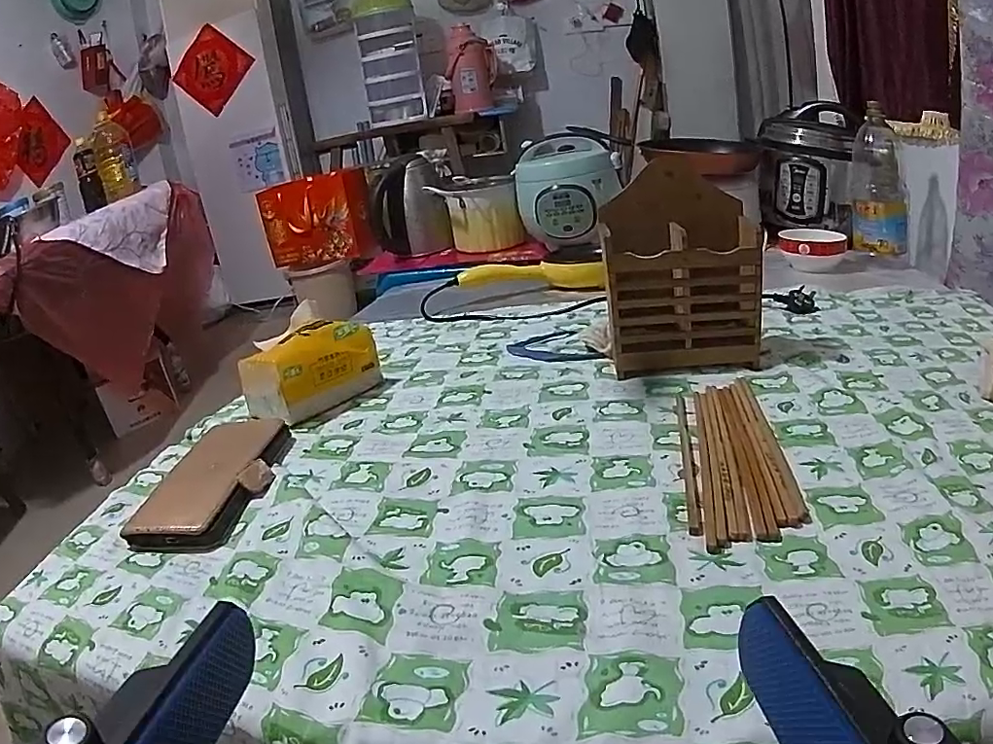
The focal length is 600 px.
How wide is the tissue box at (308, 372), so I know how far to open the claw (inches)? A rough figure will do. Tell me briefly. -> For the tissue box at (308, 372), the width is 3 inches.
At what distance from the camera does the upright wooden slatted utensil holder at (683, 292) appear (inches)? A rough figure will do. Answer in a sentence. -> Relative to the camera, the upright wooden slatted utensil holder at (683, 292) sits at a depth of 20 inches.
Which is nearest the camera out of the green-and-white tablecloth at (498, 554) and the tan case at (211, 486)? Answer in a sentence. -> Weighing the green-and-white tablecloth at (498, 554) against the tan case at (211, 486) for camera distance, the nearer is the green-and-white tablecloth.
What size is the tissue box at (308, 372) along its longest edge (inches)? A rough figure will do. Answer in a sentence. -> At its longest, the tissue box at (308, 372) measures roughly 6 inches.
